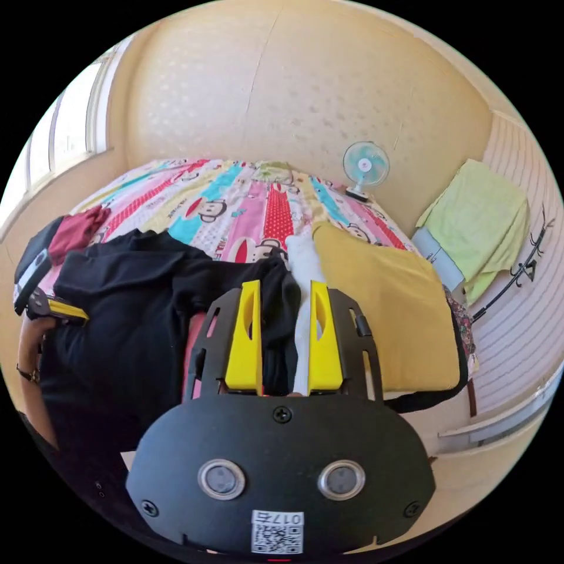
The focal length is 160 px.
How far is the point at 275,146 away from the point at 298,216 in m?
1.097

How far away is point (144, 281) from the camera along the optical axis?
1.044ft

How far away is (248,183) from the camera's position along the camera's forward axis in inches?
36.83

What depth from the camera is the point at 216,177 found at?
2.974 ft

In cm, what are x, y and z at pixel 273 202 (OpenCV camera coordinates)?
(-5.0, -43.2, 76.6)

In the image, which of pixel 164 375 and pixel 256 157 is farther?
pixel 256 157

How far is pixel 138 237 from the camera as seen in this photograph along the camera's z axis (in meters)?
0.362

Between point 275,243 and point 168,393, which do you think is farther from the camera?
point 275,243

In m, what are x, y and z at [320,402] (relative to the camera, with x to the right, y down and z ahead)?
(0.013, 0.039, 0.048)

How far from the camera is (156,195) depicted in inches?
24.71

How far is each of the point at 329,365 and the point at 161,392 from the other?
31.4cm

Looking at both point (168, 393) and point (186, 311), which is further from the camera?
point (186, 311)

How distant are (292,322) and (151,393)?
11.39 inches

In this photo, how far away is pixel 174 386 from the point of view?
224 mm

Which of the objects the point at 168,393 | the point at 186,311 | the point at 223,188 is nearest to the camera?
the point at 168,393

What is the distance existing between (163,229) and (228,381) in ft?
2.070

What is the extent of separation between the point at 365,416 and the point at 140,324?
0.401m

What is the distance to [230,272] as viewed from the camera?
37.9 centimetres

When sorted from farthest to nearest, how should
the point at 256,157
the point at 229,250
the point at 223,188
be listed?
the point at 256,157, the point at 223,188, the point at 229,250

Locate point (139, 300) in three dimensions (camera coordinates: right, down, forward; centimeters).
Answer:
(-33.3, 2.7, 29.6)

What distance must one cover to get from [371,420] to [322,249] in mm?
276

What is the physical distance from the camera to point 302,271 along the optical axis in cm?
30.7

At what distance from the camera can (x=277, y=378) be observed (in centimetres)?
21.2
